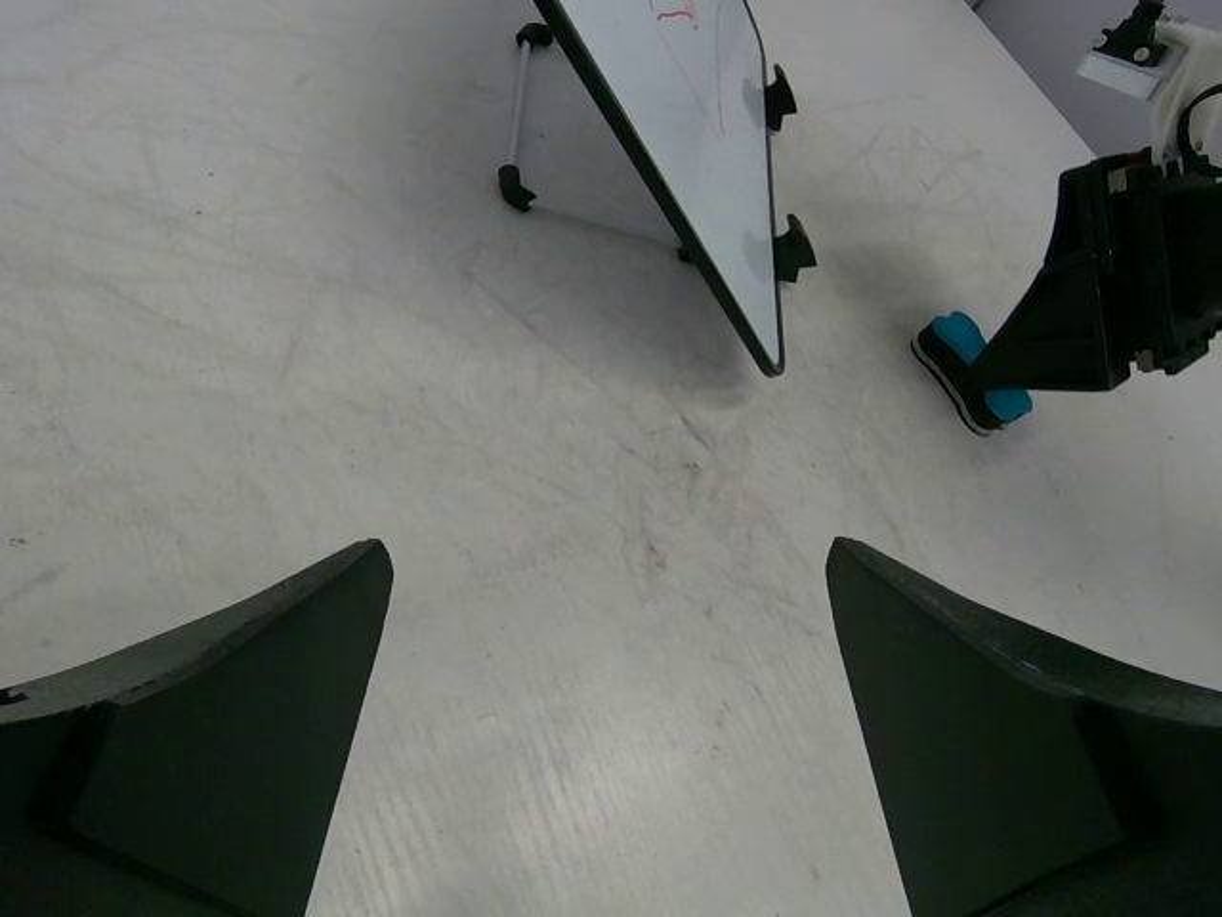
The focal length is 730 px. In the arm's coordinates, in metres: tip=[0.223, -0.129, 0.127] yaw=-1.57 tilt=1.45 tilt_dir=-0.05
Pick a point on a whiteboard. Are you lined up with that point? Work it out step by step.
Whiteboard: pixel (673, 67)
Going straight down, the gripper lands at: (485, 687)
Gap right in the image: about 0.036 m
Gap up in the image: about 0.230 m
Image right, in the arm's axes = (cos(yaw), sin(yaw)) = (cos(-1.57), sin(-1.57)) = (0.001, -1.000)
Image up, in the arm's axes = (-sin(yaw), cos(yaw)) = (1.000, 0.001)
Move = gap right * image right + gap up * image up = 0.036 * (0.001, -1.000) + 0.230 * (1.000, 0.001) = (0.230, -0.036) m
Goal = tip + move = (0.223, -0.129) + (0.230, -0.036) = (0.453, -0.165) m
Distance to move = sqrt(0.230^2 + (-0.036)^2) = 0.233 m
Lined up (within 0.02 m)? 0.233 >= 0.02, so no
